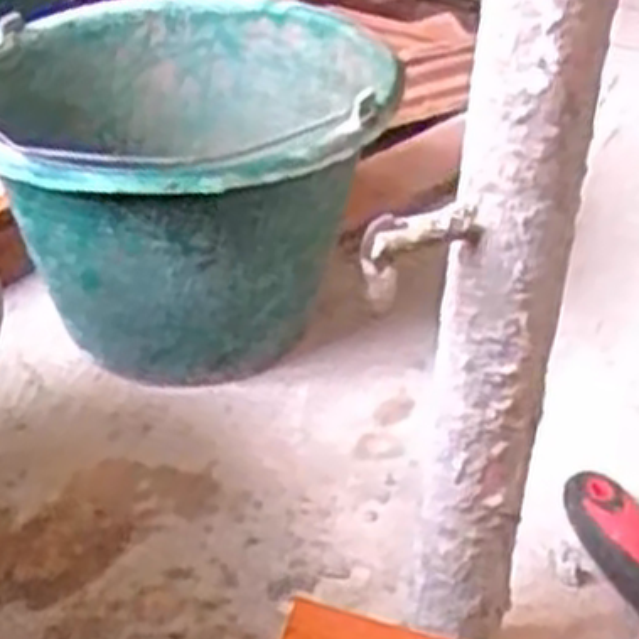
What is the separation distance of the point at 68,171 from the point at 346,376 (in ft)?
0.77

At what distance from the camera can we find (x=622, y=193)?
1.00 meters

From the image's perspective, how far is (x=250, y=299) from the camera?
29.56 inches

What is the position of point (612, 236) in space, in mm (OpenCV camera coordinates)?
(206, -58, 928)

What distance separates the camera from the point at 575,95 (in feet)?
1.38

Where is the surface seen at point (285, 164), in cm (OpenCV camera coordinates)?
(-1.8, -8.1, 67.7)

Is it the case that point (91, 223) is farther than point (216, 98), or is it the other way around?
point (216, 98)

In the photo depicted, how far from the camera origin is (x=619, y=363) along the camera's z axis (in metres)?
0.81

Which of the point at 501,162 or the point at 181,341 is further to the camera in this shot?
the point at 181,341

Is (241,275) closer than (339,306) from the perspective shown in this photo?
Yes

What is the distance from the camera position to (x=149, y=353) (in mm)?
783

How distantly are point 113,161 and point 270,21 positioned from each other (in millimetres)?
262

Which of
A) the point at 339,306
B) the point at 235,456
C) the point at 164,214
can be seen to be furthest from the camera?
the point at 339,306

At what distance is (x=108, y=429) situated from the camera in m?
0.77

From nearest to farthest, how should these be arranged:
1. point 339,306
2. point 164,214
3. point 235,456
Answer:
1. point 164,214
2. point 235,456
3. point 339,306

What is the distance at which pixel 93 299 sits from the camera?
0.76 metres

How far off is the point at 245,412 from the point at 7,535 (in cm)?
16.2

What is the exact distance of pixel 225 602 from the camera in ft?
2.14

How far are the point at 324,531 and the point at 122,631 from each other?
12.1cm

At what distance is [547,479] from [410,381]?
12.8 cm

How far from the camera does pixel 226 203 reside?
66.8 cm

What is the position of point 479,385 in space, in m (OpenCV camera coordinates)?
(0.060, 0.024, 0.497)

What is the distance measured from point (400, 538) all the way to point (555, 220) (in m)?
0.29
